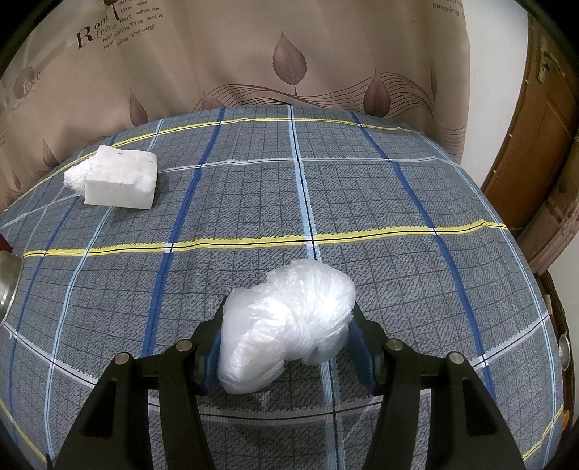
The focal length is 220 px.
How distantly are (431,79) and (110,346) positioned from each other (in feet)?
1.65

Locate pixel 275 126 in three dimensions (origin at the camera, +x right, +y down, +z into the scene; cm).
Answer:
(-1.7, -16.0, 27.0)

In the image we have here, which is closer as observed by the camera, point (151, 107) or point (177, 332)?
point (177, 332)

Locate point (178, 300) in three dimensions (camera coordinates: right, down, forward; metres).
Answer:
(-0.068, 0.034, 0.124)

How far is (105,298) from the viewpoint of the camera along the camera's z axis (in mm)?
119

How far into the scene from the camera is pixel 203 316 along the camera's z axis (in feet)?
0.39

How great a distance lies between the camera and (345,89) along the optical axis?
0.967 feet

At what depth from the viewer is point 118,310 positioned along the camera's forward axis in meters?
0.12

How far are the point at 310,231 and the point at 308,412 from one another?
0.12 metres

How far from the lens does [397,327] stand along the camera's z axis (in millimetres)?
110

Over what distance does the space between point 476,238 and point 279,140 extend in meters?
0.24

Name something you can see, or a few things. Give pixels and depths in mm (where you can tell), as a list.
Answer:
- wooden door [532,145]
- foam block [121,181]: 145 mm
- white wall [496,72]
- crumpled clear plastic bag [290,322]

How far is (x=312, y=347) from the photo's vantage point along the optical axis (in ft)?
0.29

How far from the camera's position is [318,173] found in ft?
0.67

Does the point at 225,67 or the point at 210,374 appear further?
the point at 225,67

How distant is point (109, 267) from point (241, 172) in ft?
0.49

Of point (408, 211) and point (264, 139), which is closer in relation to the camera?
point (408, 211)

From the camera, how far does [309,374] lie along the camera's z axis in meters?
0.10
